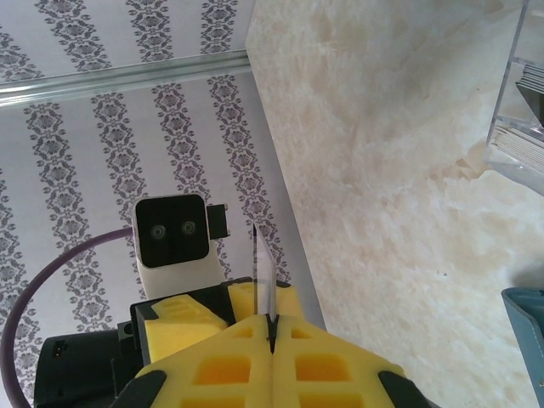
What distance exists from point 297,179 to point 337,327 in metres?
0.315

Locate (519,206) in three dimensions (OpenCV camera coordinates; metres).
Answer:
(0.185, -0.001, 0.247)

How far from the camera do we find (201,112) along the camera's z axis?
80.9 centimetres

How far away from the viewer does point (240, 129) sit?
2.711ft

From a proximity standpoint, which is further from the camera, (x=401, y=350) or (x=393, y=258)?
(x=401, y=350)

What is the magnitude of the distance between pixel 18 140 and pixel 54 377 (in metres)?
0.689

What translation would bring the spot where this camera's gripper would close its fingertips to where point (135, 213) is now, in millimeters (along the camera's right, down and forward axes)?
(-80, -32, 102)

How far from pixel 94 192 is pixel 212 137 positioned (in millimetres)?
291

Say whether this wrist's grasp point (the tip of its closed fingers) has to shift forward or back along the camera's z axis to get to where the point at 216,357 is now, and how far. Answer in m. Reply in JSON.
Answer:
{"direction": "back", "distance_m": 0.023}

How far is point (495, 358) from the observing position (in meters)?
0.306

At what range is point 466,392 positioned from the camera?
358mm

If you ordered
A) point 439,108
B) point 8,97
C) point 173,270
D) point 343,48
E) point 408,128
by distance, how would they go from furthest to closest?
point 8,97
point 343,48
point 408,128
point 439,108
point 173,270

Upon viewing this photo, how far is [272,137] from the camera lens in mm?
777

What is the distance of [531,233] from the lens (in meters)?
0.243

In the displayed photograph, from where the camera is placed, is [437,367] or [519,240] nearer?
[519,240]

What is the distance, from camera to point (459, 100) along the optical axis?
27.3 cm

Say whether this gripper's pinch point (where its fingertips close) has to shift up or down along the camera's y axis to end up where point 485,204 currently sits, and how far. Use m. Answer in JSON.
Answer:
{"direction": "up", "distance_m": 0.038}

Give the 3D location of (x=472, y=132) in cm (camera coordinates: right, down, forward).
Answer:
(16.3, -6.1, 26.9)

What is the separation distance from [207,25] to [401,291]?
2.075ft

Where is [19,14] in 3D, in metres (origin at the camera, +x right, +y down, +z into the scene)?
(-0.410, -0.313, 0.538)

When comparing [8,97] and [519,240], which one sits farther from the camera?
[8,97]

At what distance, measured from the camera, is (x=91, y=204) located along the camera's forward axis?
72.7cm

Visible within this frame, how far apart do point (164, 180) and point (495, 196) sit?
664 millimetres

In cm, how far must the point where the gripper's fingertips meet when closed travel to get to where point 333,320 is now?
65.1

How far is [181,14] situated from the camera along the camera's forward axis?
64.0 cm

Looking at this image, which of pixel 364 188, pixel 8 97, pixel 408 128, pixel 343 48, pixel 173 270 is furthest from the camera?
pixel 8 97

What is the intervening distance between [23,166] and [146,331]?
759 millimetres
